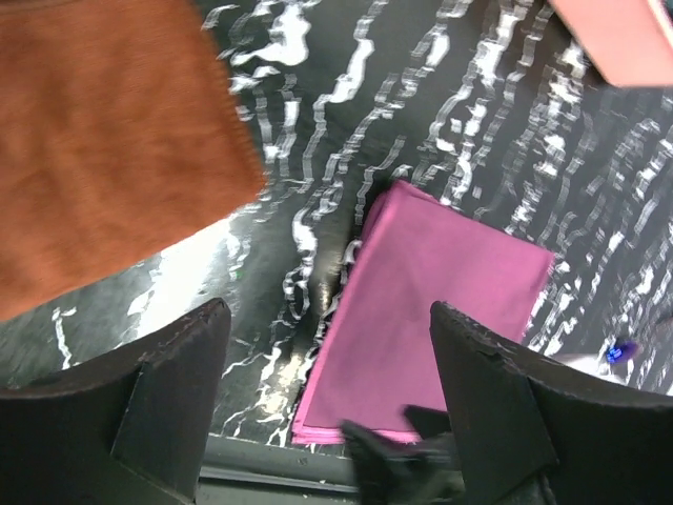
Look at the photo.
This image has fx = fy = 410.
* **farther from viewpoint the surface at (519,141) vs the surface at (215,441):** The surface at (519,141)
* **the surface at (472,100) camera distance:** 14.3in
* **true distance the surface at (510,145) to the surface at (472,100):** 2.7in
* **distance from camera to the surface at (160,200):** 9.5in
